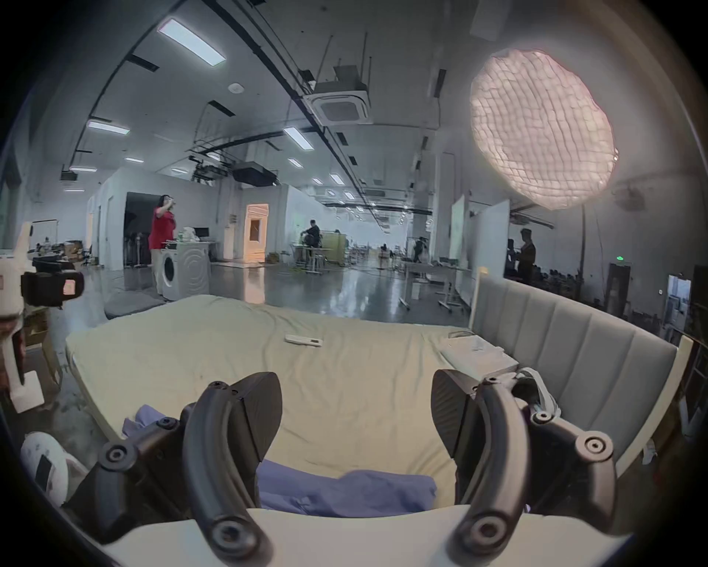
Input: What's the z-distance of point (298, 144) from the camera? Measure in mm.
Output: 4447 millimetres.
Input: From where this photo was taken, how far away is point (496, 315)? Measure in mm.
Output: 856 millimetres.
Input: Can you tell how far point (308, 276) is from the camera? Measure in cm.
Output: 557.2 centimetres.
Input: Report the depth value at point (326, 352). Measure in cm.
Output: 81.0 centimetres.
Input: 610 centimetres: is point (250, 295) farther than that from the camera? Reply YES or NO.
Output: NO.
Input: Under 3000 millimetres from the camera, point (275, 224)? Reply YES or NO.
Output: NO.
